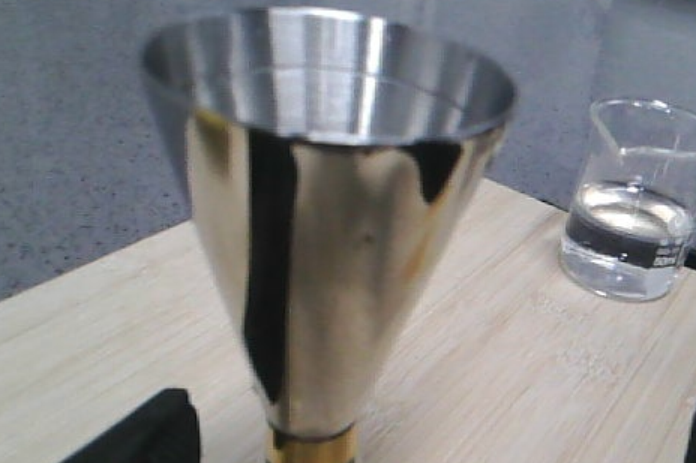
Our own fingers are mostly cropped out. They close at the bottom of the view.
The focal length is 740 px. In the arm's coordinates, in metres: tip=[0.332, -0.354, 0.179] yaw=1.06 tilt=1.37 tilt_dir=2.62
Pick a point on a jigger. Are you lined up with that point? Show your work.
Jigger: pixel (324, 282)
Going straight down, the gripper lands at: (446, 445)
Offset right in the image ≈ -0.019 m
Offset up in the image ≈ -0.012 m (as if seen from straight overhead; perspective puts the point's pixel above the landing spot)
Image right, in the arm's axes = (cos(yaw), sin(yaw)) = (cos(1.06), sin(1.06)) = (0.489, 0.872)
Image up, in the arm's axes = (-sin(yaw), cos(yaw)) = (-0.872, 0.489)
Move = offset right × image right + offset up × image up = -0.019 × (0.489, 0.872) + (-0.012) × (-0.872, 0.489) = (0.001, -0.022) m
New position = tip + move = (0.332, -0.354) + (0.001, -0.022) = (0.333, -0.376) m
Length of the move = √(0.001² + (-0.022)²) = 0.022 m
Lined up (within 0.02 m)? 0.022 ≥ 0.02, so no
